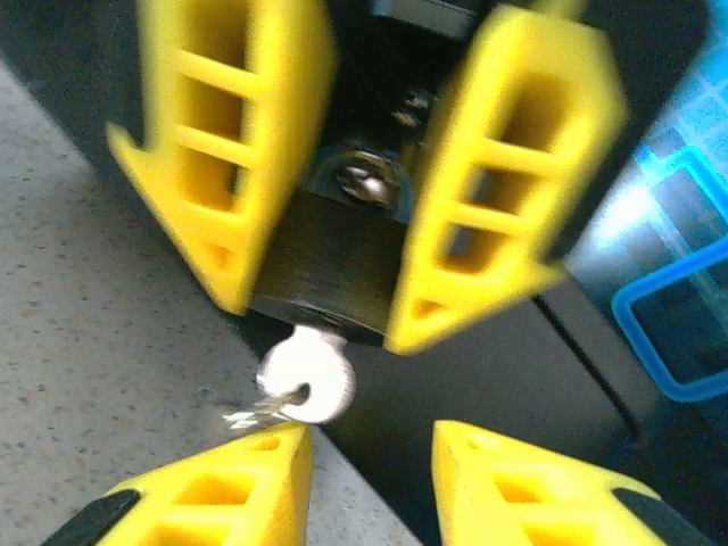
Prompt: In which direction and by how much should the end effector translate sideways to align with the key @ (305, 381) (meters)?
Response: left by 0.013 m

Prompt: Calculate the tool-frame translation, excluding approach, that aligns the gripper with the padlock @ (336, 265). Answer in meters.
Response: left by 0.007 m / up by 0.036 m

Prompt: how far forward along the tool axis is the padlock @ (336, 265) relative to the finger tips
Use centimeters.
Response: 1.0 cm

